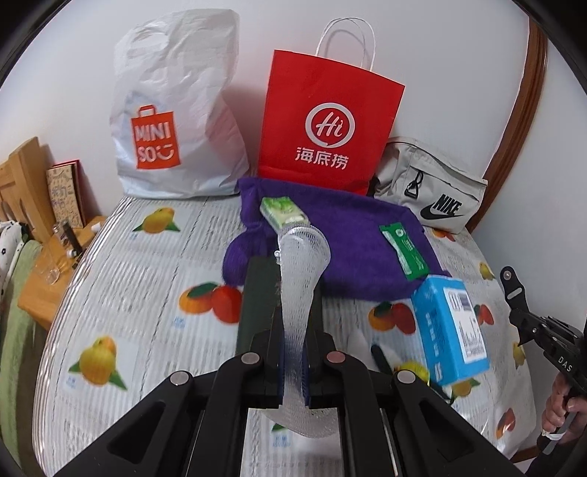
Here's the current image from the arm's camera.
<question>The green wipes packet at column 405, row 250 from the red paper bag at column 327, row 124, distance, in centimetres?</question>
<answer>Approximately 26.4 cm.</answer>
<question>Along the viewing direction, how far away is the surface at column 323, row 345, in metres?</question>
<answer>Approximately 0.080 m.</answer>
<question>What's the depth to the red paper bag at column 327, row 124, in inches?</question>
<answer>Approximately 14.0 in.</answer>
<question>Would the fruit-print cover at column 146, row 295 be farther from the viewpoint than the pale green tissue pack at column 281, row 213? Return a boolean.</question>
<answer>False</answer>
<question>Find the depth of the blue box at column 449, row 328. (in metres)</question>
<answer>Approximately 0.224 m.</answer>
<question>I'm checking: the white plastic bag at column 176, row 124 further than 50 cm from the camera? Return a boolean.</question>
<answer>False</answer>
